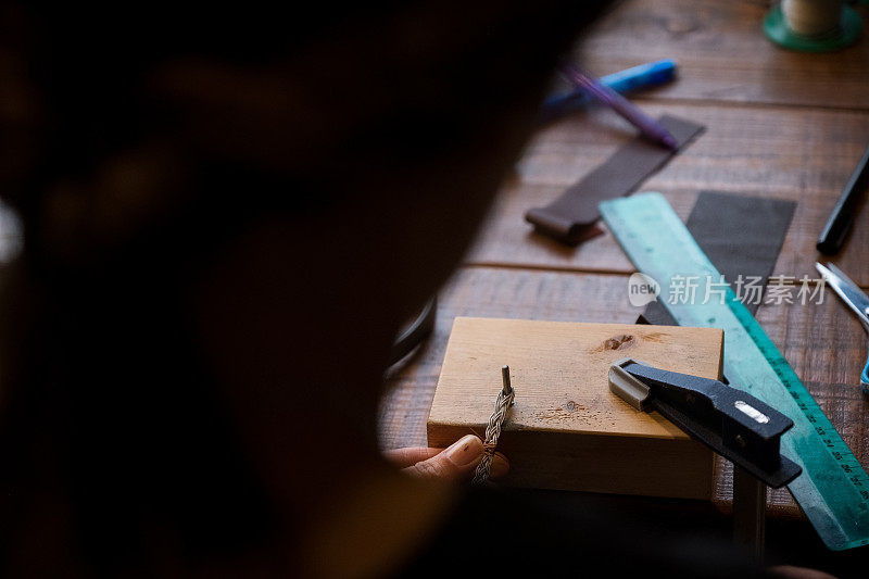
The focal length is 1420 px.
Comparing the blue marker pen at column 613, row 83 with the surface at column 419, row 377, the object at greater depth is the blue marker pen at column 613, row 83.
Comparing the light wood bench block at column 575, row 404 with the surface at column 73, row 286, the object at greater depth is the light wood bench block at column 575, row 404.
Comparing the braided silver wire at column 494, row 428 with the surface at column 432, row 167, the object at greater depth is the braided silver wire at column 494, row 428.
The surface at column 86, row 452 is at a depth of 23.0 inches.
